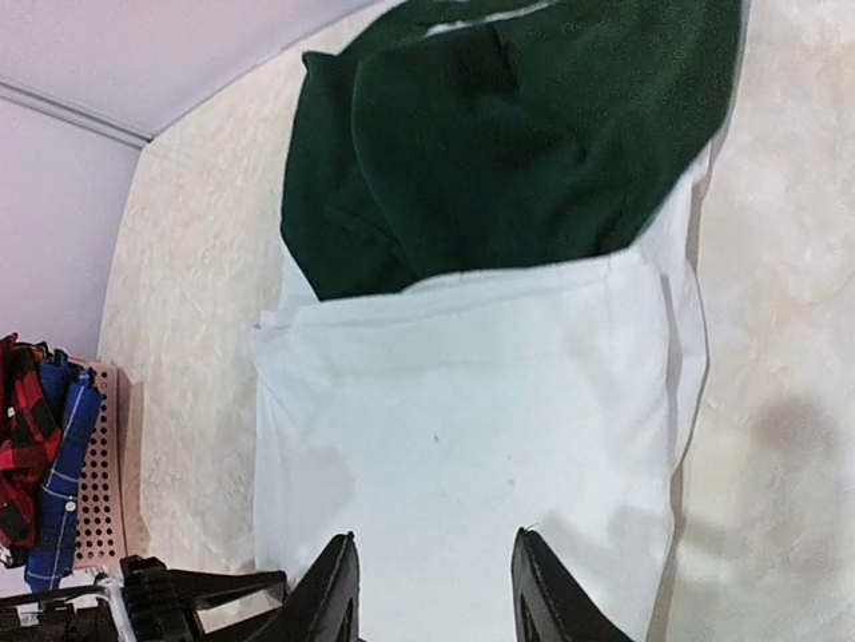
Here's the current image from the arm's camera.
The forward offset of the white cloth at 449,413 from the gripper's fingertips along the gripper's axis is 118 mm.
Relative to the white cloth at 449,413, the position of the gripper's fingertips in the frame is lower.
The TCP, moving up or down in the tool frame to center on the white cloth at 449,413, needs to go 47 mm down.
